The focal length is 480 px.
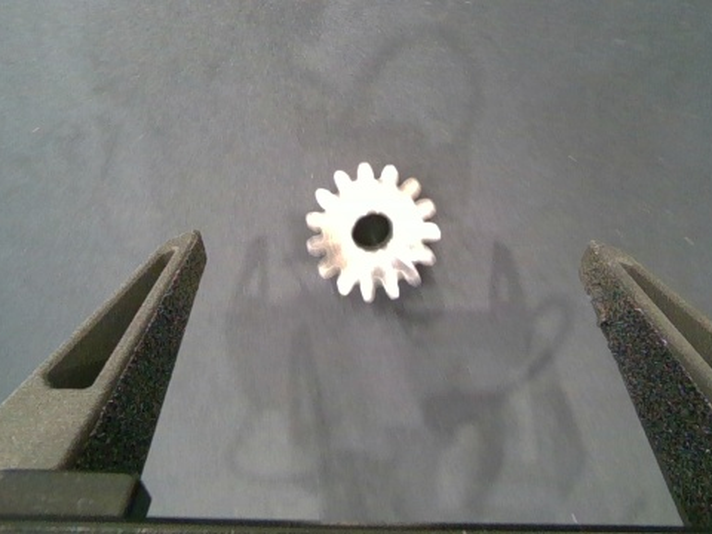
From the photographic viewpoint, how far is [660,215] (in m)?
0.212

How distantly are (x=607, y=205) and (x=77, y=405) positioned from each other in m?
0.212

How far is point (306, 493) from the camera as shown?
227mm

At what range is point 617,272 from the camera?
0.356ft

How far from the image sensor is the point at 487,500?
228mm

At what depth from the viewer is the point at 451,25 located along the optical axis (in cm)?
20.1

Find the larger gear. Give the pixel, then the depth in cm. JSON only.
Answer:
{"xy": [373, 230], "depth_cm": 19.0}

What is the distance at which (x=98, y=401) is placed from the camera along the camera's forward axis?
0.074 metres

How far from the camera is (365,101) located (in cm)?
20.4

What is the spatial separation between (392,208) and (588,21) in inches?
4.69

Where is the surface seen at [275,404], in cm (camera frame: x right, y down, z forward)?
(-3.7, 6.3, 22.1)

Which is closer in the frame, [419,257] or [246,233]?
[419,257]

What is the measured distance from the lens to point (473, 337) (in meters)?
0.218

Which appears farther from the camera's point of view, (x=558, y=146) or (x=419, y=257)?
(x=558, y=146)

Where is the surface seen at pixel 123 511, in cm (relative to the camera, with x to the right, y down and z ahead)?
(-2.9, 3.1, 6.0)

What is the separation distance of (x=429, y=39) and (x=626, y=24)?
0.084 m

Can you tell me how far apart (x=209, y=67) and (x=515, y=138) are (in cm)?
13.3

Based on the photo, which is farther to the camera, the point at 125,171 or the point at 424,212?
the point at 125,171
